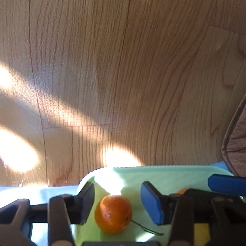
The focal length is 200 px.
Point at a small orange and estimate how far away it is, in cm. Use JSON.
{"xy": [113, 214], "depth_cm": 17.1}
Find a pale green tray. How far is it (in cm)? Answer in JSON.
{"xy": [159, 173], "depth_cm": 20.3}
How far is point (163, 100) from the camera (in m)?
0.25
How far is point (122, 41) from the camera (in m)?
0.18
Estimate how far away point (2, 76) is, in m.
0.18
